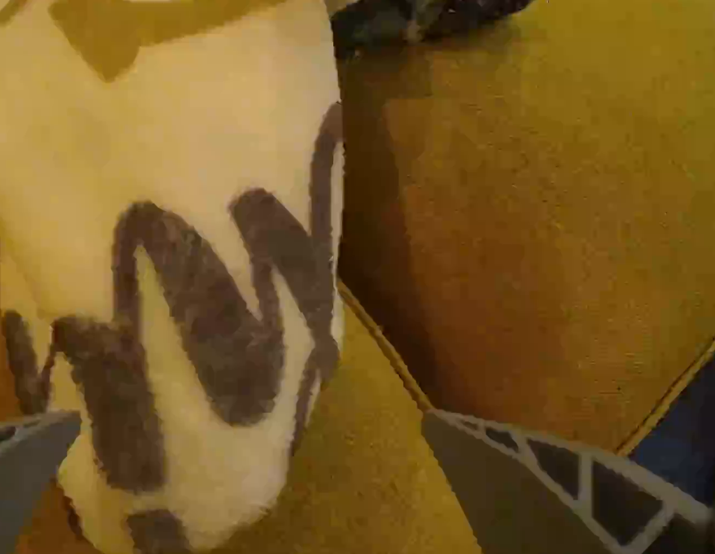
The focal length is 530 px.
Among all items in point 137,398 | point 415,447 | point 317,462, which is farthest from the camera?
point 415,447

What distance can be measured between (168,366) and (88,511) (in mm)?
41

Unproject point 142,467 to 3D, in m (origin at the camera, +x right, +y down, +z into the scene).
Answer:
(-0.048, 0.044, 0.113)

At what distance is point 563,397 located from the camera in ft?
0.847

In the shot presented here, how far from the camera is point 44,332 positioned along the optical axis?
128 mm

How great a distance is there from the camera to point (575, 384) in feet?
0.851

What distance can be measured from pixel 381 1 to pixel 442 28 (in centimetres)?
5.3

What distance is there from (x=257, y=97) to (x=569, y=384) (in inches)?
7.70

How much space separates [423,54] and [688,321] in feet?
0.658

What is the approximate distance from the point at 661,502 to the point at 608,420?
8.40 inches

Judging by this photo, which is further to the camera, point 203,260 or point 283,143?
point 283,143

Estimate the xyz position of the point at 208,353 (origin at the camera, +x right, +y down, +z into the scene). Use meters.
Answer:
(-0.034, 0.018, 0.121)

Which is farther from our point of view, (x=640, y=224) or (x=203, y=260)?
(x=640, y=224)

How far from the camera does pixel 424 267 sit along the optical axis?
0.261 m

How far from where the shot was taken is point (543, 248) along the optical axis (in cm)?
26.6

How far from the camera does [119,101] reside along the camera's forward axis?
13.8cm

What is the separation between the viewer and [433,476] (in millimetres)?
222

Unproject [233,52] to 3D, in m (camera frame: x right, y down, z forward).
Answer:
(-0.035, -0.068, 0.154)

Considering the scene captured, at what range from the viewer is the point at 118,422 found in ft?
0.378

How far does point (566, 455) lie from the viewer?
87mm

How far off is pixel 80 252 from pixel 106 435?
0.047m

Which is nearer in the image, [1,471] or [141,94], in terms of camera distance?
[1,471]

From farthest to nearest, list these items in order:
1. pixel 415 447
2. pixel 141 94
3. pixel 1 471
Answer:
pixel 415 447 → pixel 141 94 → pixel 1 471
